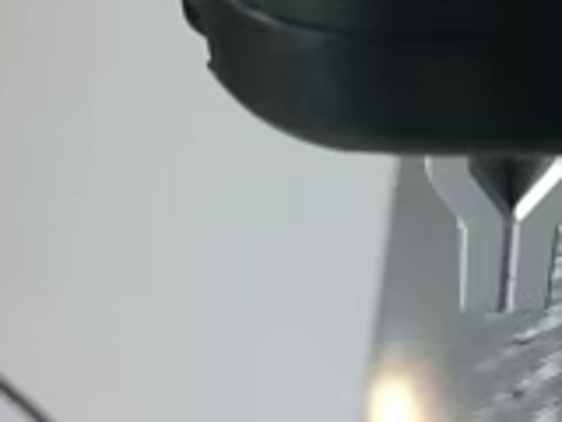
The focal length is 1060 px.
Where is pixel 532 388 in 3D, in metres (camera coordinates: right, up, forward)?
(0.094, -0.067, 0.394)

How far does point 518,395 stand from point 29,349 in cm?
23.5

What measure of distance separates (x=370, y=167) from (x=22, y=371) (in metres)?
0.186

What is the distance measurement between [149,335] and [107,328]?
0.074 ft

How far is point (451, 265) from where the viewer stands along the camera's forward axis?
0.423 metres

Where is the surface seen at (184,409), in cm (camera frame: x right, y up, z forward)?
(-4.1, -8.5, 46.8)

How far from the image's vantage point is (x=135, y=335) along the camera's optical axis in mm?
492

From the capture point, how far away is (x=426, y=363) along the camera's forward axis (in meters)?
0.413

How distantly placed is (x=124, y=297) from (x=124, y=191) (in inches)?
2.09

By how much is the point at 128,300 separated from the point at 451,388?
16.6 centimetres

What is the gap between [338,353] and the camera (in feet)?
1.460

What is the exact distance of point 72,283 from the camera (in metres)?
0.517

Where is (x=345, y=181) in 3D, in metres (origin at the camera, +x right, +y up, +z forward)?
(0.029, 0.013, 0.475)

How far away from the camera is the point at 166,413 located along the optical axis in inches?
18.55

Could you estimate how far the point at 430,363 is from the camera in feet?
1.355

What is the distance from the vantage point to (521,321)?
404mm

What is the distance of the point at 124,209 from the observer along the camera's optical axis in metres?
0.519
